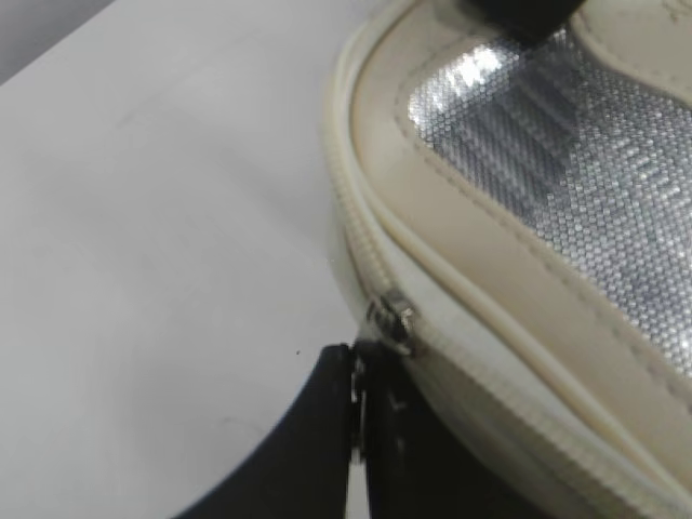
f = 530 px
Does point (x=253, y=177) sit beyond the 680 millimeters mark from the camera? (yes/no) No.
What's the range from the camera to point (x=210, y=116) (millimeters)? 299 millimeters.
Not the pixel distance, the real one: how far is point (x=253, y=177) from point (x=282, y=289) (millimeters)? 66 millimeters.
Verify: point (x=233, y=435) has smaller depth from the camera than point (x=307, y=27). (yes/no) Yes.
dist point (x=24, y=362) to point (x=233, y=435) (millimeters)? 110 millimeters.
